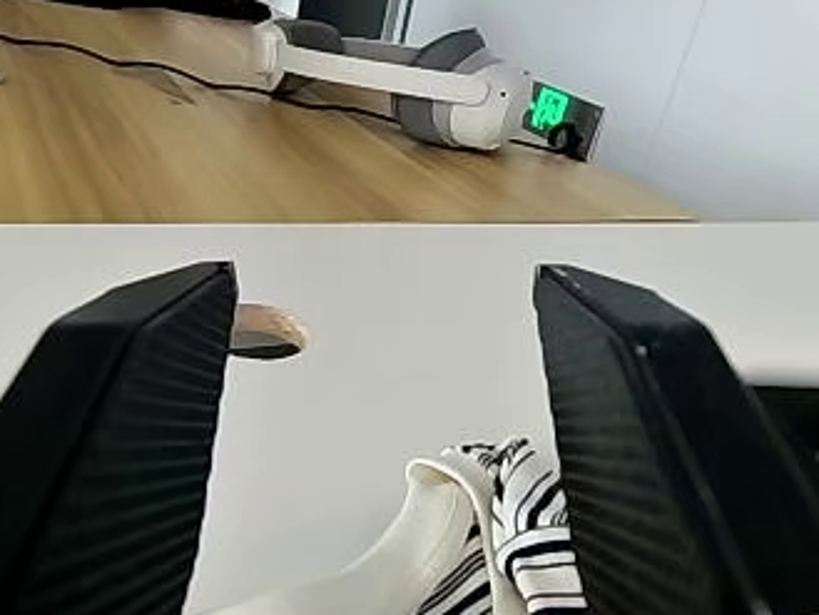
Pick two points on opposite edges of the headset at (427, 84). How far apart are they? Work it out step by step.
True size ~ 28.8 cm
Endpoints: (256, 65), (530, 96)
Apparent size = sqrt((530 - 256)**2 + (96 - 65)**2) = 276 px
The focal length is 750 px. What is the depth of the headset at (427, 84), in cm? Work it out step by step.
Distance from the camera = focal length * true size / apparent size = 750 * 28.8 / 276 = 78.3 cm
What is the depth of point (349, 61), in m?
0.756
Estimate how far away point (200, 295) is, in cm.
9.1
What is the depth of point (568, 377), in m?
0.088
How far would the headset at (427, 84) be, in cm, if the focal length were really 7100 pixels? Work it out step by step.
Distance from the camera = focal length * true size / apparent size = 7100 * 28.8 / 276 = 740.9 cm
